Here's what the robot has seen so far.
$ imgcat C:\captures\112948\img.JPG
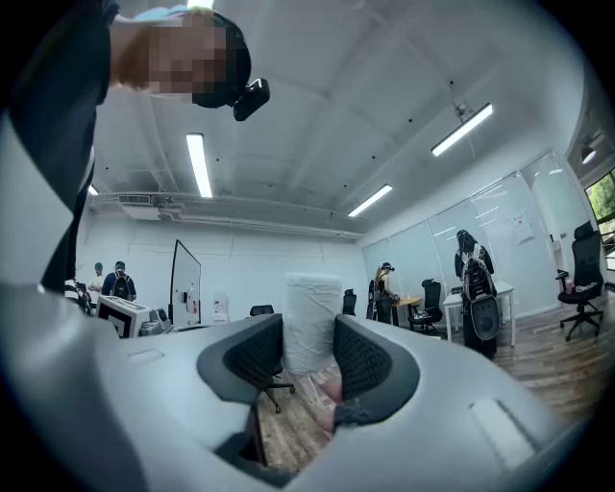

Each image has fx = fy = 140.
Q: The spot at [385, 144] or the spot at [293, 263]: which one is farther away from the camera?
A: spot at [293, 263]
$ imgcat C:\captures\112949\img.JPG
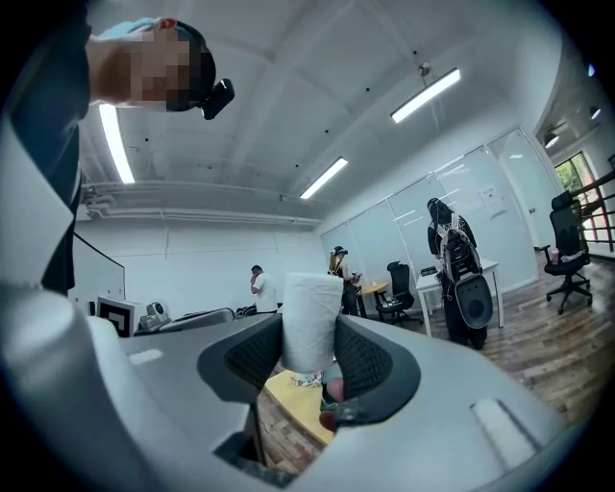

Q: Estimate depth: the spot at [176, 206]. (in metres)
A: 2.38
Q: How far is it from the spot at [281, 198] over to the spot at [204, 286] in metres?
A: 2.19
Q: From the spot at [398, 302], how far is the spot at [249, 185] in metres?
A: 3.86
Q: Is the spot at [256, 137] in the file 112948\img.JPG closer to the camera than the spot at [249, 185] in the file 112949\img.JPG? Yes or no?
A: Yes
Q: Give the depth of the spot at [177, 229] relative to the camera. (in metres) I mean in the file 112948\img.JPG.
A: 2.66
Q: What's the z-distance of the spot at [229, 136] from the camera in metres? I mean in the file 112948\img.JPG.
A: 1.91
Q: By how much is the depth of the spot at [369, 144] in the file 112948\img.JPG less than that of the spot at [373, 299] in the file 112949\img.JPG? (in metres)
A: 0.57
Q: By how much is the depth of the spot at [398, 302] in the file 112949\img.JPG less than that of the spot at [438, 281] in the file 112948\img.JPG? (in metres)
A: 0.37
